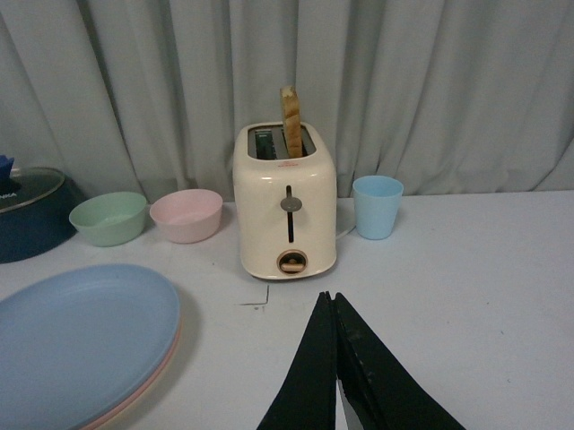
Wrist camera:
[request] Is it point (431, 288) or point (66, 336) that's closer to the camera?
[reply] It looks like point (66, 336) is nearer.
[request] From the camera, how far is point (464, 108)? [m]
[reply] Close to 0.588 m.
[request] Please estimate how far point (228, 193) lies from point (267, 260). [m]
[reply] Around 0.244 m.
[request] What's the camera's distance to point (297, 284)? [m]
[reply] Approximately 0.481 m.
[request] Point (431, 288) to point (66, 336), how far? [m]
[reply] Roughly 0.453 m.
